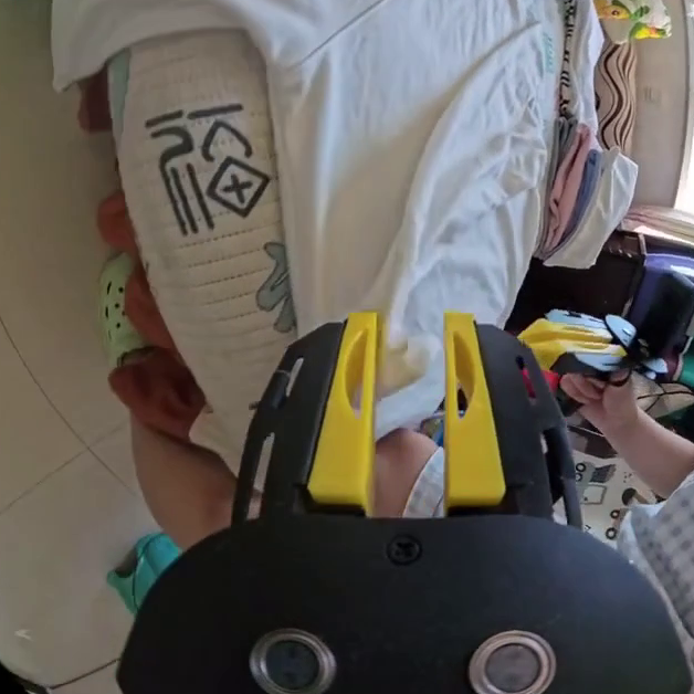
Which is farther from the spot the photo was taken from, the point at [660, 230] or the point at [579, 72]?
point at [660, 230]
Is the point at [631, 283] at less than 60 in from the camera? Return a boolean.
True
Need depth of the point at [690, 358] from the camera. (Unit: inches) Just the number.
33.2
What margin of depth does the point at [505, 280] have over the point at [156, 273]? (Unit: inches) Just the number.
9.9
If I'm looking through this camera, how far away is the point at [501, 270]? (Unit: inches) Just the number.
16.7
